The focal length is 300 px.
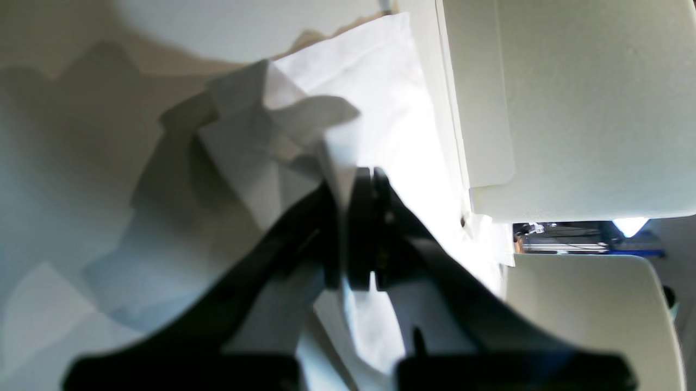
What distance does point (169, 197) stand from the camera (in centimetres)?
15.6

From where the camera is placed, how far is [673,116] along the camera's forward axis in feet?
1.62

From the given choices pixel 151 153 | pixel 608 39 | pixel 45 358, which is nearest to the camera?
pixel 45 358

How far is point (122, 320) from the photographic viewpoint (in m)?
0.13

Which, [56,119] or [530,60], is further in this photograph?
[530,60]

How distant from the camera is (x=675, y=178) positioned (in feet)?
1.71

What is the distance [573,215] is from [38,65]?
0.79 metres

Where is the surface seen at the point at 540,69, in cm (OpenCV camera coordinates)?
(35.7, -24.7, 55.9)

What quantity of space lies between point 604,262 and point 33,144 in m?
1.42

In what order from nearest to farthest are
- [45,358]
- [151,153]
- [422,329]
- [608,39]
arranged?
[422,329] < [45,358] < [151,153] < [608,39]

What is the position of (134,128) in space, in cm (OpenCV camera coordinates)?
(-11.1, -3.5, 14.9)

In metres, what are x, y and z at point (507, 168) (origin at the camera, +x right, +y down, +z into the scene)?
(0.340, -0.068, 0.651)

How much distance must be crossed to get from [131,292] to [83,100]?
0.09 m

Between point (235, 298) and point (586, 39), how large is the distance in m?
0.70

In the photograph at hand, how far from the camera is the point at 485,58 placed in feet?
1.95

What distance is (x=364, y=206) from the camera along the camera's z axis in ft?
0.32

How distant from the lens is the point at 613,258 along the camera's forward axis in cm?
105.5

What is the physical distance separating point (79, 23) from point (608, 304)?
52.86 inches

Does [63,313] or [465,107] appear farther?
[465,107]

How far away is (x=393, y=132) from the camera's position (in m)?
0.39

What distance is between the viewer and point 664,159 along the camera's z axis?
0.52 m

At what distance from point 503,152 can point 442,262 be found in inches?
25.96

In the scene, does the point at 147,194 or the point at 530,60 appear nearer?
the point at 147,194
